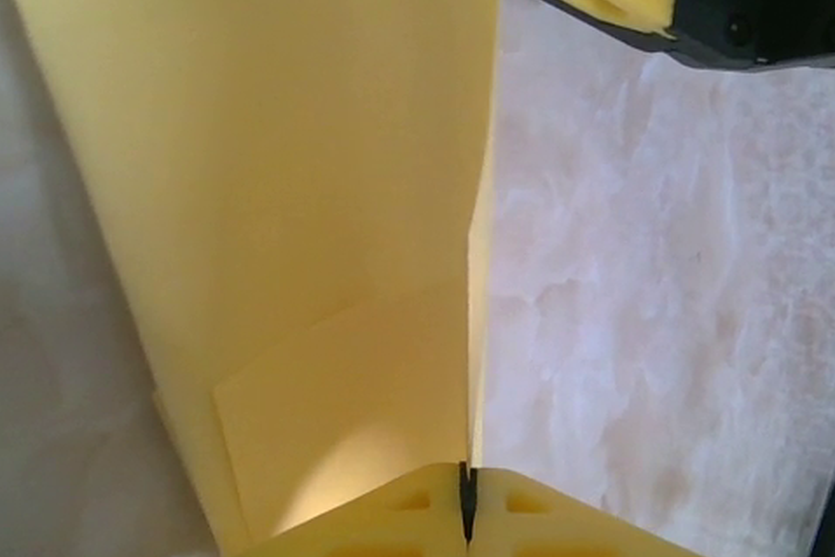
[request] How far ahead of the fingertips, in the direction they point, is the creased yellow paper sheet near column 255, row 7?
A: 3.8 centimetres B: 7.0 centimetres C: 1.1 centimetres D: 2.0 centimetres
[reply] A
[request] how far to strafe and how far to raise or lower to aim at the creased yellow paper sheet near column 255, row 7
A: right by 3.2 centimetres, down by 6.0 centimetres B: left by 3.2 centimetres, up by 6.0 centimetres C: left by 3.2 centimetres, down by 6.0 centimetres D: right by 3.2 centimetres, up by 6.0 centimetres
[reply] B
